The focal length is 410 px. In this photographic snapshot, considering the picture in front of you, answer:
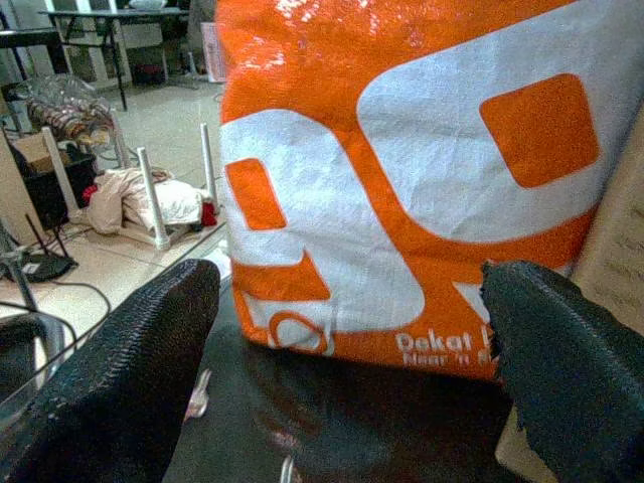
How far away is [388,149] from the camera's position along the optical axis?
24.0cm

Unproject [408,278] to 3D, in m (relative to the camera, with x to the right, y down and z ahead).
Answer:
(0.060, 0.027, 0.277)

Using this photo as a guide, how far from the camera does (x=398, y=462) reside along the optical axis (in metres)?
0.285

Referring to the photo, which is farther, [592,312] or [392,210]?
[392,210]

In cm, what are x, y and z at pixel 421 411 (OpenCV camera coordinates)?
(7.9, 13.6, 31.9)

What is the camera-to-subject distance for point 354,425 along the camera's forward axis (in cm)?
30.9

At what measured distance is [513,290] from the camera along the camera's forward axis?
0.089m

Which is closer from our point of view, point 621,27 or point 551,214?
point 621,27

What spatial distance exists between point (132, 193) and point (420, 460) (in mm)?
1393

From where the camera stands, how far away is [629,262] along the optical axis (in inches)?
7.27

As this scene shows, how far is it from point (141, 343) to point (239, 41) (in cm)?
25.0

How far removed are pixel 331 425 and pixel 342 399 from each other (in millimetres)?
24

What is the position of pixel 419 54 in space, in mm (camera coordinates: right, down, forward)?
(51, -95, 211)

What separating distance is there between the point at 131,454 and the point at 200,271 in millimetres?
40

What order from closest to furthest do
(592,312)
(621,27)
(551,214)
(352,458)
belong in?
(592,312) < (621,27) < (551,214) < (352,458)

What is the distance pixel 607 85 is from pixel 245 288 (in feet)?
0.941

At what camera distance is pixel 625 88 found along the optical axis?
0.206 metres

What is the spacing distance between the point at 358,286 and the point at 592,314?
0.225 m

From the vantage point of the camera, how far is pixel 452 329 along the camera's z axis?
288 mm

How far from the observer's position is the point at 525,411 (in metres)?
0.083

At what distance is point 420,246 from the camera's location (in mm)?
261

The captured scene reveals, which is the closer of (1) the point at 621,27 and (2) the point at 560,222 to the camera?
(1) the point at 621,27

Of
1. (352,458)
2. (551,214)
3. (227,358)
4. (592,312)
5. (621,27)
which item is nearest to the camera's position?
(592,312)
